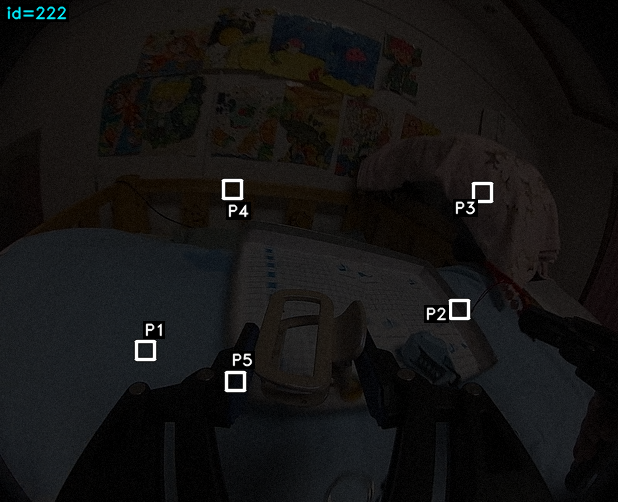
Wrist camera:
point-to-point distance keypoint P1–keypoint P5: 13.4 centimeters
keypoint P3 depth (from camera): 42.1 centimeters
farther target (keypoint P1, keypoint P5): Keypoint P1
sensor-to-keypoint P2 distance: 34.0 centimeters
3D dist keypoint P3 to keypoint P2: 30.0 centimeters
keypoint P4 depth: 88.1 centimeters
